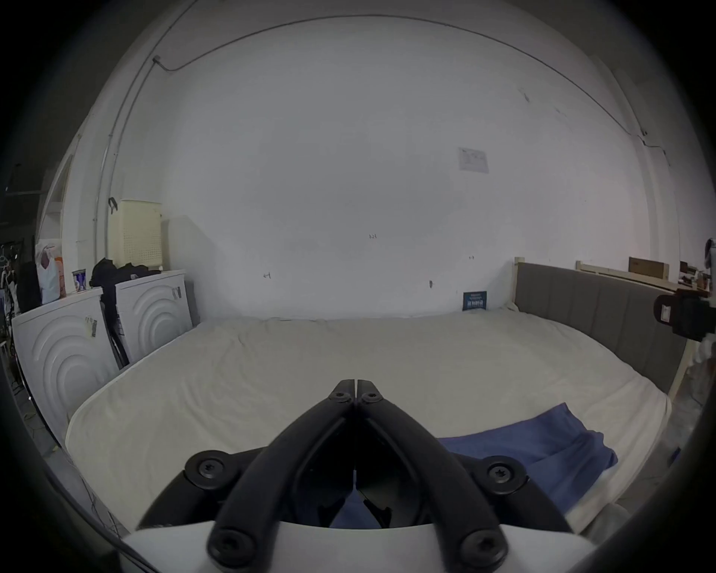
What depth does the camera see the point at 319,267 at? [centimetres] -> Its depth is about 121.0 cm.
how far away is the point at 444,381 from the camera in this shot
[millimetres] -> 560 mm.
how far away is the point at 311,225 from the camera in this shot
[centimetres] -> About 117.1 cm from the camera.
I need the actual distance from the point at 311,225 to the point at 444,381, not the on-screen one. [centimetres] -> Just about 102.4 cm.
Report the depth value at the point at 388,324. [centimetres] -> Roughly 106.3 cm.
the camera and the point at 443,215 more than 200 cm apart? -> No.
